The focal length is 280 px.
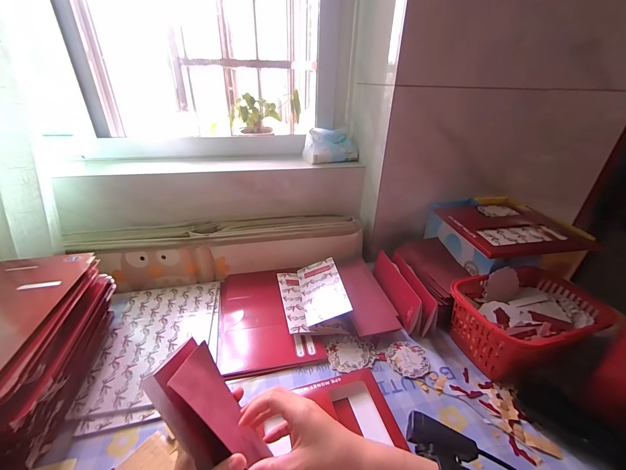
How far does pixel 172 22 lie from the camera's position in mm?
834

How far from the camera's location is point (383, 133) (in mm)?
607

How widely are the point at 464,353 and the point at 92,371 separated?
61.6cm

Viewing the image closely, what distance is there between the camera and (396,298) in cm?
56.5

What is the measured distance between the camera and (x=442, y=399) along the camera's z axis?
1.395 ft

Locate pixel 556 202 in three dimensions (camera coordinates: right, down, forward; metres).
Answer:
(0.926, -0.123, 1.063)

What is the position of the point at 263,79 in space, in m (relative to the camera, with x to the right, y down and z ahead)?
(-0.177, -0.551, 0.994)

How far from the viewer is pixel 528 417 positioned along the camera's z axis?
0.399 m

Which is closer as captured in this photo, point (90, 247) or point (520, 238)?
point (520, 238)

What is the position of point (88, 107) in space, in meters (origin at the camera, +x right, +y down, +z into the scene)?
(-0.535, -0.304, 0.666)

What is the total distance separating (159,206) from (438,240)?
0.740 meters

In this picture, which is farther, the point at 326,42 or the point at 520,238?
the point at 326,42

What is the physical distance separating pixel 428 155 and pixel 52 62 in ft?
2.869

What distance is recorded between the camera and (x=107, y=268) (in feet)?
1.948

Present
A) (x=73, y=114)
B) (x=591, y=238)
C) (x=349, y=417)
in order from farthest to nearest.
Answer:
(x=73, y=114), (x=591, y=238), (x=349, y=417)

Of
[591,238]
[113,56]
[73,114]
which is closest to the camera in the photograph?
[591,238]

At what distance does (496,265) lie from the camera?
52.4 centimetres

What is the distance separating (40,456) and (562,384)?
724 millimetres

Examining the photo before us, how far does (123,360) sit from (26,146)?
0.389 m

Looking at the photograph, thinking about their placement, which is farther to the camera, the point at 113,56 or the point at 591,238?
the point at 113,56

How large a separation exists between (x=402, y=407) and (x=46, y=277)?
68.8cm

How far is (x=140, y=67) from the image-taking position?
86.0 centimetres

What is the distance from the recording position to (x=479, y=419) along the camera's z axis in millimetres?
398
